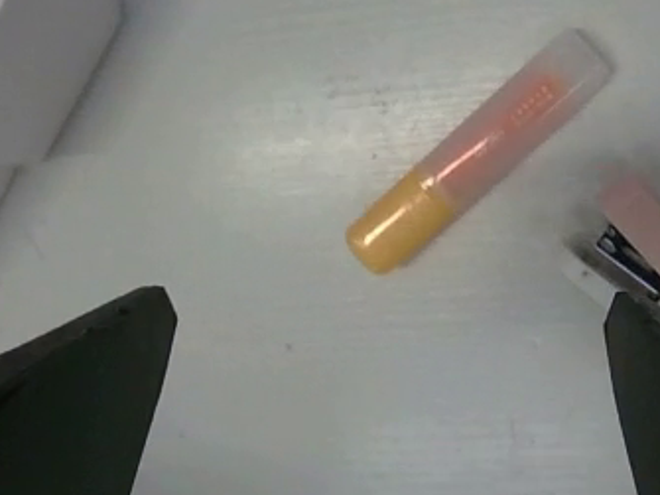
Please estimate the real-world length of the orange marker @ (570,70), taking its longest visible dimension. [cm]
11.8 centimeters
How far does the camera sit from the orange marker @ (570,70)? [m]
0.278 meters
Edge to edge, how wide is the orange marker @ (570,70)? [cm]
2.4 centimeters
